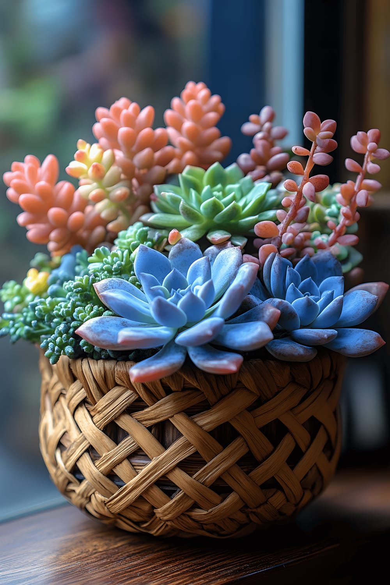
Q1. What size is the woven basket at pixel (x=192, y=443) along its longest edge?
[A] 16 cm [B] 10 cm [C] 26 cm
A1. [A] 16 cm

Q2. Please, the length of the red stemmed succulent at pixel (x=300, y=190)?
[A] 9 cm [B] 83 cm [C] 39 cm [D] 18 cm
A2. [A] 9 cm

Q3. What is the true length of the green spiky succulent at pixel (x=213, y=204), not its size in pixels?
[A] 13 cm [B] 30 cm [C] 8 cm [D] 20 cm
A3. [C] 8 cm

